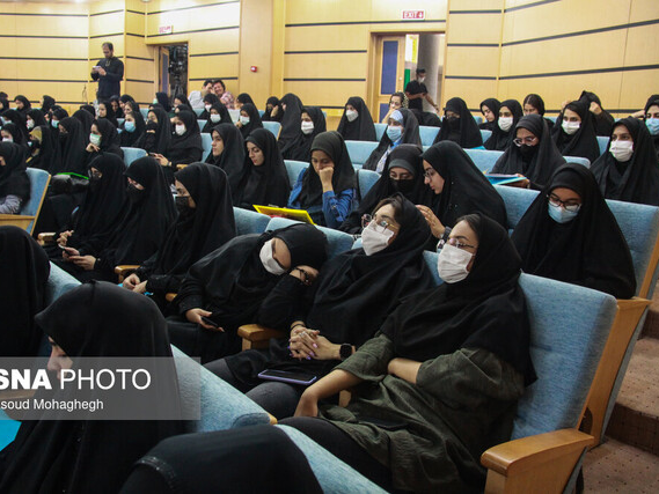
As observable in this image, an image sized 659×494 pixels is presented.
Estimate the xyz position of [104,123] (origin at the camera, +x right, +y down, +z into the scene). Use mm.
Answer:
(-2362, -1303, 6312)

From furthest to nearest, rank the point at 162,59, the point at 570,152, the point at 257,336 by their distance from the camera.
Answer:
the point at 162,59 > the point at 570,152 > the point at 257,336

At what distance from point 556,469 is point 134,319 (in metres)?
1.11

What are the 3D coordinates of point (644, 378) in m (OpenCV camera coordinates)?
(1.33, 0.56, 2.60)

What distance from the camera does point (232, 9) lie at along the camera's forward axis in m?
10.2

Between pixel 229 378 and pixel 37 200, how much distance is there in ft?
10.7

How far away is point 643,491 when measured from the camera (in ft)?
6.89

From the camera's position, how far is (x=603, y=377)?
87.8 inches

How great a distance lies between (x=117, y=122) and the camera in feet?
27.7

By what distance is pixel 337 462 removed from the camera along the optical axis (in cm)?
106

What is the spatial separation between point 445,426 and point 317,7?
8.83 m

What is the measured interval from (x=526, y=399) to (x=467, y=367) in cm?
21

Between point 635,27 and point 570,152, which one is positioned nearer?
point 570,152

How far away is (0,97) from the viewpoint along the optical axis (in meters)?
10.7

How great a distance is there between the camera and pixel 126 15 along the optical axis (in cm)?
1165

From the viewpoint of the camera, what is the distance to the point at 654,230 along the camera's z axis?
95.9 inches

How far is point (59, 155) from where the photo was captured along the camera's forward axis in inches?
258

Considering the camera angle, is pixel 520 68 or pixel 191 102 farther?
pixel 191 102

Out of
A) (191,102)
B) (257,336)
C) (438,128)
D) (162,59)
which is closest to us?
(257,336)

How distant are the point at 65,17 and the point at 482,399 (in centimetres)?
1362

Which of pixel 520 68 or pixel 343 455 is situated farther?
pixel 520 68

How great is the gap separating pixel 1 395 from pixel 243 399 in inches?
45.5

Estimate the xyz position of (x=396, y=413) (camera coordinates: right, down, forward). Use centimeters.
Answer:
(19, 47, 171)
